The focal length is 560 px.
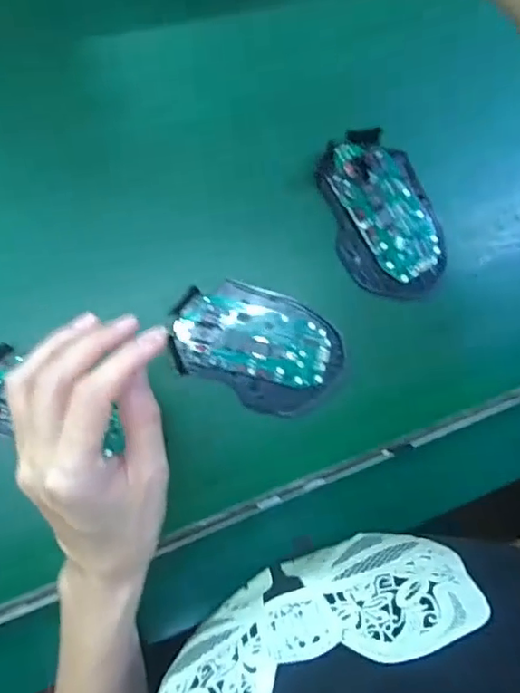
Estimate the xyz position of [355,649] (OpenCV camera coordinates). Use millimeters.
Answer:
(42, 134, 250)

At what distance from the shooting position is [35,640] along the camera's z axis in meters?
0.36

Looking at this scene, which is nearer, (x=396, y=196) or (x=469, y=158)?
(x=396, y=196)

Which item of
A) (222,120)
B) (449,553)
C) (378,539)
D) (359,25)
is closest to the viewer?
(449,553)

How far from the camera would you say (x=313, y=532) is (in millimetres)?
437

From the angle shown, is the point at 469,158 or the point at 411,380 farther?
the point at 411,380

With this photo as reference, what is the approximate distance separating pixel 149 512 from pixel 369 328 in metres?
0.34

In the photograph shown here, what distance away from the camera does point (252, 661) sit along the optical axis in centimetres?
25.8

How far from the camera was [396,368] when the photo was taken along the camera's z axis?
21.30 inches

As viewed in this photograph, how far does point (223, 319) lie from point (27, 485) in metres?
0.16

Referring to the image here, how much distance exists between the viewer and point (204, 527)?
362 mm

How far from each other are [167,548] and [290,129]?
15.38 inches

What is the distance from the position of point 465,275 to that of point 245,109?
10.05 inches

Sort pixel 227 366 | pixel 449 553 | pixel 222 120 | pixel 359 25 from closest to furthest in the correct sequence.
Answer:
pixel 449 553 → pixel 227 366 → pixel 359 25 → pixel 222 120

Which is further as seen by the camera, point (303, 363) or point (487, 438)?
point (487, 438)

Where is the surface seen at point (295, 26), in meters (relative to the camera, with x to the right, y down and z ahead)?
(0.031, -0.282, 0.494)

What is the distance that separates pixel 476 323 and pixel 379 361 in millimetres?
95

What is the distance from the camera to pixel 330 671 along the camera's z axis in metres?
0.24

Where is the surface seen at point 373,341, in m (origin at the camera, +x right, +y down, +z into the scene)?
(0.110, -0.005, 0.548)

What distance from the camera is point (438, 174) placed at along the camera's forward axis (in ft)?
1.65

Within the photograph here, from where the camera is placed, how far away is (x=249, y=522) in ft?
1.43

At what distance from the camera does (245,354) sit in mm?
363

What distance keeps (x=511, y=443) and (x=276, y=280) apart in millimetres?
267
